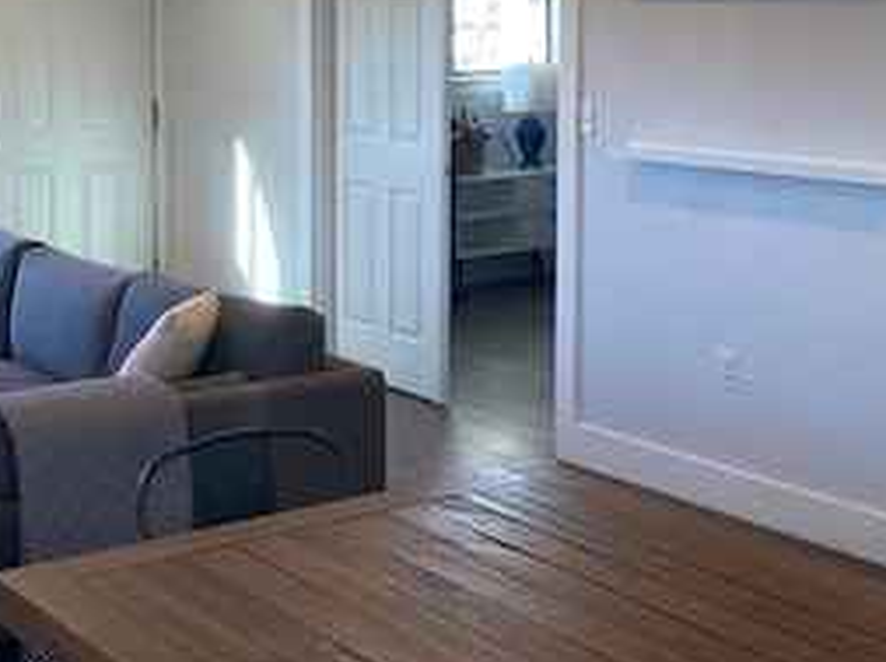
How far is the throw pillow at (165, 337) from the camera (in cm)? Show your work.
Edge pixels: (217, 292), (147, 380)
Physical size ≈ 27.7 cm
Size in the image = √((217 − 147)² + (380 − 292)²) = 112 px
Focal length ≈ 1710 px
Distance from the camera = focal length × physical size / size in the image = 1710 × 27.7 / 112 = 422.9 cm
